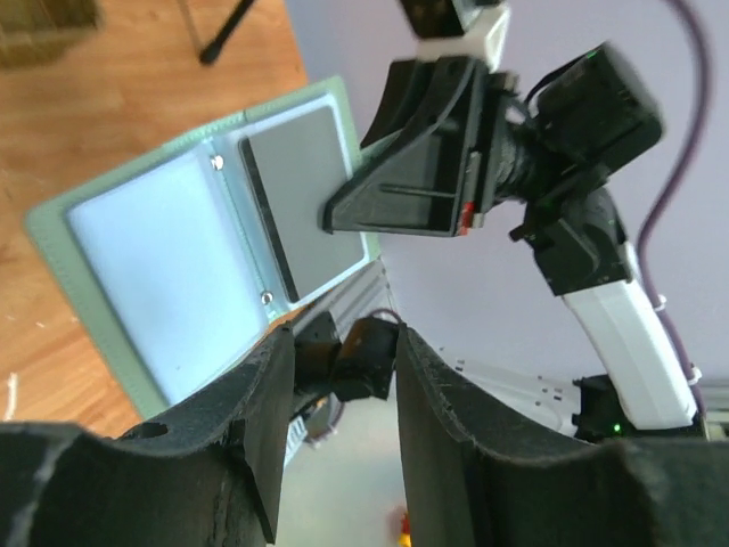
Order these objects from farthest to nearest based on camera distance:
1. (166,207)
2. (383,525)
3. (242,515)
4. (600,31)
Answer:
(383,525) > (600,31) > (166,207) > (242,515)

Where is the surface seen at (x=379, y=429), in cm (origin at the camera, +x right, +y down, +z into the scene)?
(2.5, 25.4, 80.3)

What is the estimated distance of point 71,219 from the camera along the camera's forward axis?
0.547 ft

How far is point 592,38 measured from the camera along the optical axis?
0.621 metres

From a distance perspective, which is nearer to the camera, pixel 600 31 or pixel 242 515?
pixel 242 515

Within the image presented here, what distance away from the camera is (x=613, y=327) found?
0.400 metres

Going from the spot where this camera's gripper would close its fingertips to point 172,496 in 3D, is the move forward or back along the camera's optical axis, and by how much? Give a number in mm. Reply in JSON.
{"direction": "back", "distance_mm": 102}

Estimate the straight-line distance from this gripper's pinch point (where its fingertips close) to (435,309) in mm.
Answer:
745

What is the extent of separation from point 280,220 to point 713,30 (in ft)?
2.012

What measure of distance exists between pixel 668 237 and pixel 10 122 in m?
0.755

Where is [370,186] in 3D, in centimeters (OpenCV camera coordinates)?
(0.3, -4.5, 25.5)

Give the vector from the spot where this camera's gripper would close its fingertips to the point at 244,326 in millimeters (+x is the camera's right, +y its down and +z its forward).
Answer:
(-52, 6, 84)

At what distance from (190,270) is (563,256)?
265mm

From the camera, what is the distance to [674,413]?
1.422 ft

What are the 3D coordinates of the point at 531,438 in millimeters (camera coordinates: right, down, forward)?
(24, 24, 72)

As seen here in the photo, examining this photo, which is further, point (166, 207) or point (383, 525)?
point (383, 525)

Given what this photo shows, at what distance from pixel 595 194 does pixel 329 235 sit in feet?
0.721

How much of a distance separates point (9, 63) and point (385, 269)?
0.629 meters

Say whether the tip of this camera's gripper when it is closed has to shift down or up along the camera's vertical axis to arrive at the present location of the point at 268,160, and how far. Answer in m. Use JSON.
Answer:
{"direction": "up", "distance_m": 0.070}

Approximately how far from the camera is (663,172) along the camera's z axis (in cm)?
65.2

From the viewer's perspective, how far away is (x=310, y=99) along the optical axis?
0.745 ft

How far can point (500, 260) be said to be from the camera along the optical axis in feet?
2.609

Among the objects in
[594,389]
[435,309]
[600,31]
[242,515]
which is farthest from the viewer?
[435,309]

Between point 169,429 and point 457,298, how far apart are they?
80.6 centimetres

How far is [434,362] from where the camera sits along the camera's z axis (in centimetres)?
11.2

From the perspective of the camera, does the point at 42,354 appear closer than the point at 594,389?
Yes

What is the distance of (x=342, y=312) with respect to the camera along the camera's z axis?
742 mm
